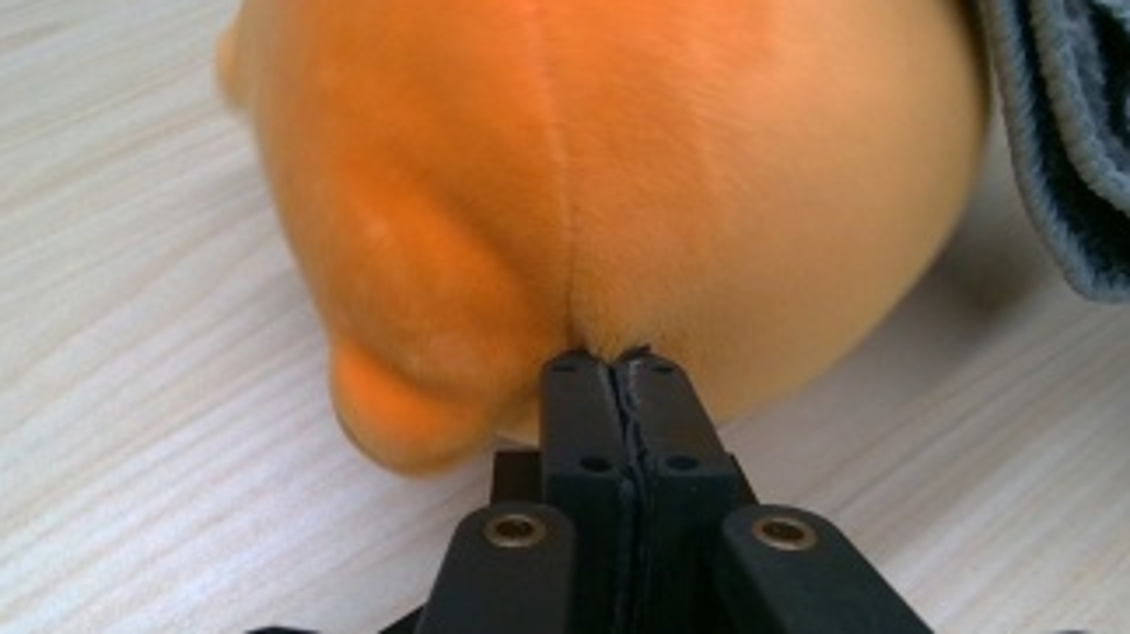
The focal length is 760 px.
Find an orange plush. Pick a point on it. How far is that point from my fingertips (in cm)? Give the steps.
Where the fingertips would meet: at (607, 425), depth ≈ 11.4 cm
Orange plush: at (610, 155), depth ≈ 11.0 cm
Forward = object depth − fingertip depth = 11.0 − 11.4 = -0.4 cm
Right of the fingertips ≈ 0.0 cm
Down from the fingertips ≈ -3.9 cm
Total distance = √(forward² + right² + down²) = √((-0.4)² + 0.0² + (-3.9)²) = 3.9 cm
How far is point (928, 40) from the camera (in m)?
0.12
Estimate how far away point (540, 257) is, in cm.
9.8
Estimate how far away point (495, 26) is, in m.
0.11
